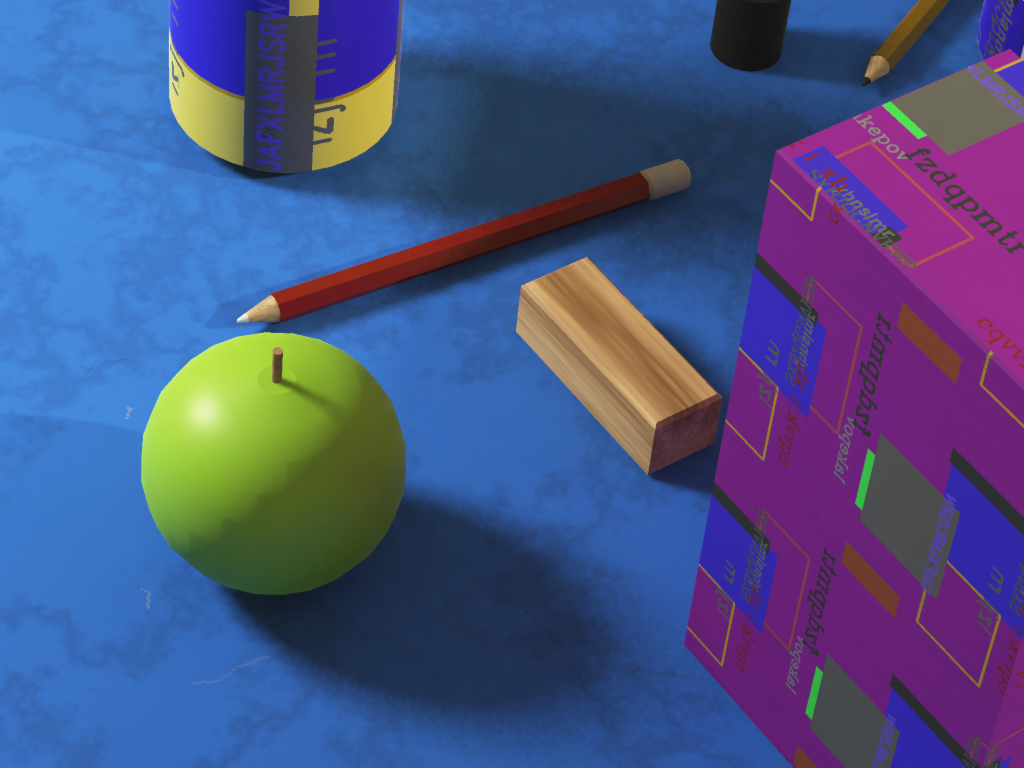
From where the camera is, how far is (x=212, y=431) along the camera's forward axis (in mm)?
762

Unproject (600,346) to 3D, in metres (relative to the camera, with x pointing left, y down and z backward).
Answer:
(-0.024, -0.010, -0.841)

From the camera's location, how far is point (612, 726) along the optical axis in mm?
781

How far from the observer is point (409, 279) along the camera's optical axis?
879 millimetres

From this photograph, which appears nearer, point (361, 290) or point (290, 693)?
point (290, 693)

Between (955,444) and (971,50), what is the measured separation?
13.02 inches

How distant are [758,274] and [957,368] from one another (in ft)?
0.218

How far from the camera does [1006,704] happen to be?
68.6 centimetres

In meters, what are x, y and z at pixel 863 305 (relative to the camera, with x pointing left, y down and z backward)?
(-0.074, -0.017, -0.670)

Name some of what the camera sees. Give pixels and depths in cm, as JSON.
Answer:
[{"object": "cap", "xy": [749, 33], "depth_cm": 94.2}]

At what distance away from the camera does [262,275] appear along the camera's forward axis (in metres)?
0.878

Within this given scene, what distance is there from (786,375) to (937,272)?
6.4cm

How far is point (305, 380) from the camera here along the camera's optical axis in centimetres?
77.0

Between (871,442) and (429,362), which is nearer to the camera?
(871,442)

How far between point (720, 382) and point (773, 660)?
0.121 meters

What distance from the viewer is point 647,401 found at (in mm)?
829

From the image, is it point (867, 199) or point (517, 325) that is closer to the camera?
point (867, 199)

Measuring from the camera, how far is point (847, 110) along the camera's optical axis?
94.4 cm
